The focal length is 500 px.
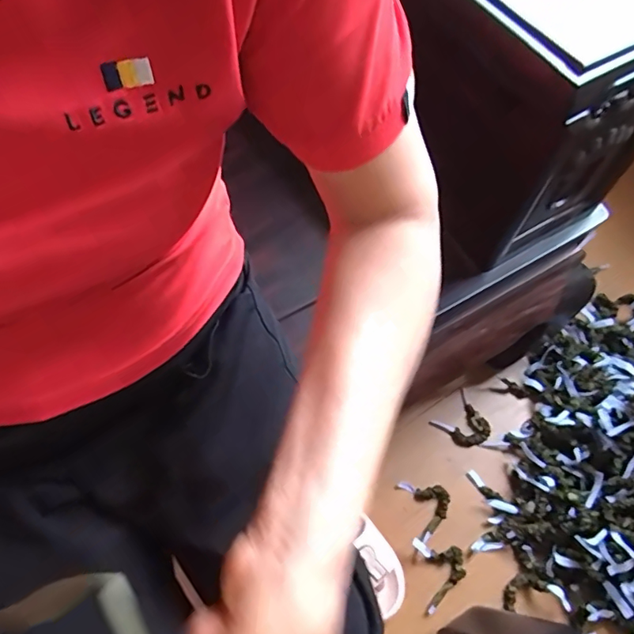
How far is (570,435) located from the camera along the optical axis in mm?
866

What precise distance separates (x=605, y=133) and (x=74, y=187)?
1.548ft

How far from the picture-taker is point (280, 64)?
215mm

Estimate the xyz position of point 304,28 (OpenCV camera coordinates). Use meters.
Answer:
(-0.005, -0.118, 0.203)

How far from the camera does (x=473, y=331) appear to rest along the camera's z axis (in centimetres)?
71.4

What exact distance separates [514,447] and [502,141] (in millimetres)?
602

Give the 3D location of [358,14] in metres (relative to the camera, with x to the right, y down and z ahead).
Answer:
(0.017, -0.127, 0.209)

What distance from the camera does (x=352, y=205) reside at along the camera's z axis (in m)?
0.30

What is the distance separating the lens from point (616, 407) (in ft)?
2.71

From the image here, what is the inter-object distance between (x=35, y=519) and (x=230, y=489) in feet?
0.45

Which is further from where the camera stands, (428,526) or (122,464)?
(428,526)

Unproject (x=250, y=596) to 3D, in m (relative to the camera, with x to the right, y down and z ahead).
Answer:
(-0.030, 0.125, 0.221)

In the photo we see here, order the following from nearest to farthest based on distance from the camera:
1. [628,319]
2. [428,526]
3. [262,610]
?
[262,610], [428,526], [628,319]

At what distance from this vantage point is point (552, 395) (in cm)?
91.4

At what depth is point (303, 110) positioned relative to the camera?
0.767 feet

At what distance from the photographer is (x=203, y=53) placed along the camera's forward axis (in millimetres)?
186

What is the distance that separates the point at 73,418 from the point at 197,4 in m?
0.32

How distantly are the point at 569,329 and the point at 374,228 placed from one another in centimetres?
85.3

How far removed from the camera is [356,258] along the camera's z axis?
0.960 ft

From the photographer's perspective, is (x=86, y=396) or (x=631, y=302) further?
(x=631, y=302)

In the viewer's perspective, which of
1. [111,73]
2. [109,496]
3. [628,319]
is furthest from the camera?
[628,319]

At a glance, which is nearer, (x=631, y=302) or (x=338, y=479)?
(x=338, y=479)

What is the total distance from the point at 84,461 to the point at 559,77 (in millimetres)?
476
